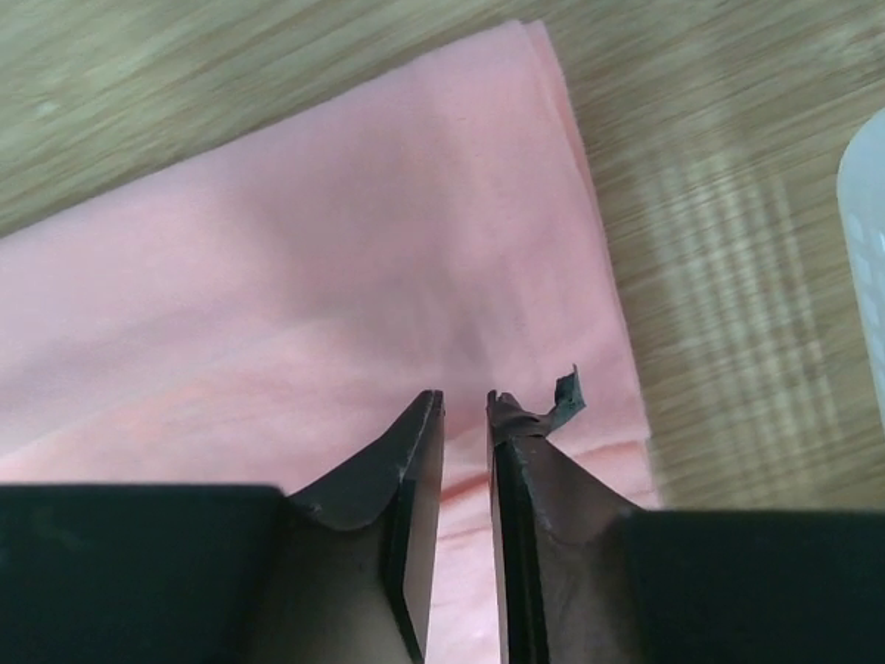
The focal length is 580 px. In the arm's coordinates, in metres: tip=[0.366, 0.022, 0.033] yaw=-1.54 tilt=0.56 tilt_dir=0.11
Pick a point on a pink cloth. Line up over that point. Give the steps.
Pink cloth: pixel (227, 320)
Where the gripper would land: (465, 392)
Error right in the picture ≈ -0.062 m
Error up in the picture ≈ 0.021 m
Picture right, in the arm's axes = (cos(yaw), sin(yaw)) = (cos(-1.54), sin(-1.54)) = (0.031, -1.000)
Picture up, in the arm's axes = (-sin(yaw), cos(yaw)) = (1.000, 0.031)
Move = error right * picture right + error up * picture up = -0.062 * (0.031, -1.000) + 0.021 * (1.000, 0.031) = (0.019, 0.063) m
Target = tip + move = (0.366, 0.022) + (0.019, 0.063) = (0.385, 0.085) m
Length of the move = sqrt(0.019^2 + 0.063^2) = 0.066 m
Lined up already (within 0.02 m)? 0.066 >= 0.02, so no
